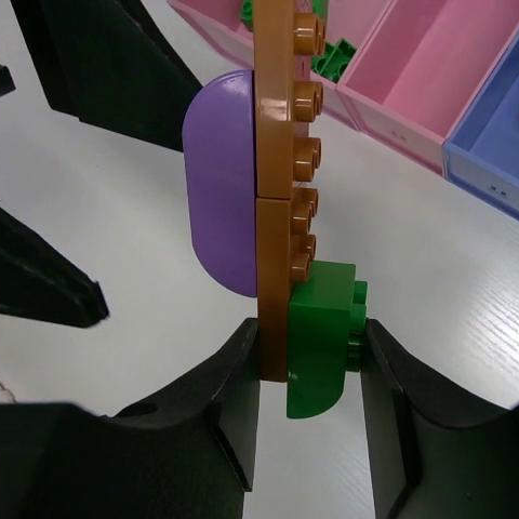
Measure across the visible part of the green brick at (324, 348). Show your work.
Actual size ~ 5.2 cm
Edges: (321, 414), (329, 261)
Size in the image = sqrt((329 - 321)**2 + (414 - 261)**2) = 153 px
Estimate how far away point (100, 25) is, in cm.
12.6
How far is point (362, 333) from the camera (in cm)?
13.1
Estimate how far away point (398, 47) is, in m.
0.29
